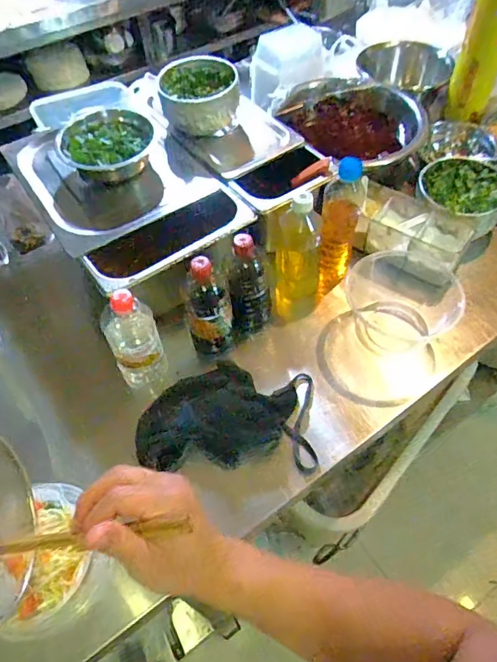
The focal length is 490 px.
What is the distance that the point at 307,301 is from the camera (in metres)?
0.861

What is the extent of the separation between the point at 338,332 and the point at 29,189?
56.0 centimetres

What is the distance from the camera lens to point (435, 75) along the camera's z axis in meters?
1.105

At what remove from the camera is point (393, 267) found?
82.4 cm

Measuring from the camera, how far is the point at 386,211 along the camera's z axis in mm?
877

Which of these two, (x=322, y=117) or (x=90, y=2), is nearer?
(x=322, y=117)

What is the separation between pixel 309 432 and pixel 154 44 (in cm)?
210.5

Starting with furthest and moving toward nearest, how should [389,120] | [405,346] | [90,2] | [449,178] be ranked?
1. [90,2]
2. [389,120]
3. [449,178]
4. [405,346]

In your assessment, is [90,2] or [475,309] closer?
[475,309]

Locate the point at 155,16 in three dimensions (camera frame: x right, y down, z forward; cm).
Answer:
(-40.6, -136.8, 210.8)

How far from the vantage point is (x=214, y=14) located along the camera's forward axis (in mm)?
2359

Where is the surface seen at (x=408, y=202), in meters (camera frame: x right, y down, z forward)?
(0.276, -0.220, 0.835)

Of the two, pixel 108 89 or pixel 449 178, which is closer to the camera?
pixel 449 178

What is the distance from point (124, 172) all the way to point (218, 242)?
0.731 feet

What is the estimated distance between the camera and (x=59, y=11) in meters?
1.916

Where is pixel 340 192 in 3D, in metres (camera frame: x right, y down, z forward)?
(0.136, -0.204, 0.714)

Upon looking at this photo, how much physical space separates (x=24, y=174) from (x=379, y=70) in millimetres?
863

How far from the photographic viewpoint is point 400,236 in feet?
2.644

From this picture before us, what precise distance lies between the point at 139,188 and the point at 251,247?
10.32 inches

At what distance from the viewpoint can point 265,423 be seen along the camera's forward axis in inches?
27.11

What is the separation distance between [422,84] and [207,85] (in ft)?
1.792

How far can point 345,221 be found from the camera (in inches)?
29.25

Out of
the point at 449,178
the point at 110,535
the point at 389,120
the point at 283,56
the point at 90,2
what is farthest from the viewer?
the point at 90,2
